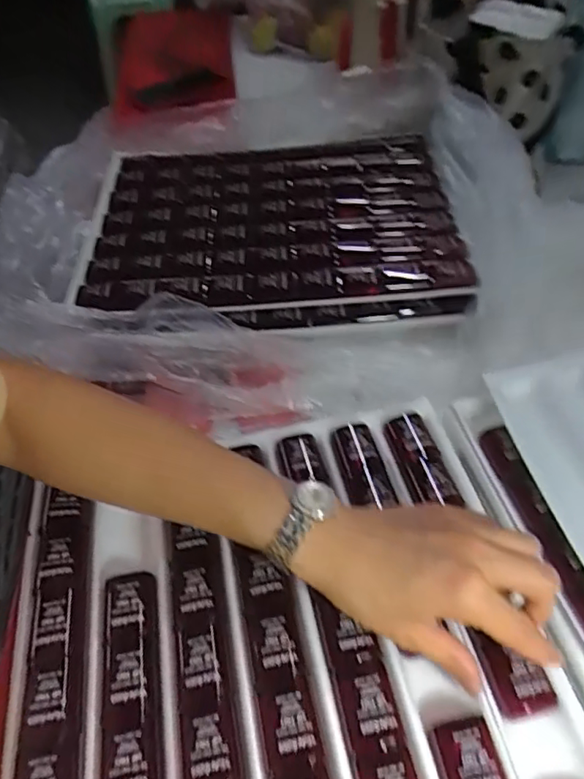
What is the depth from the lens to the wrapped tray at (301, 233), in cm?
58.6
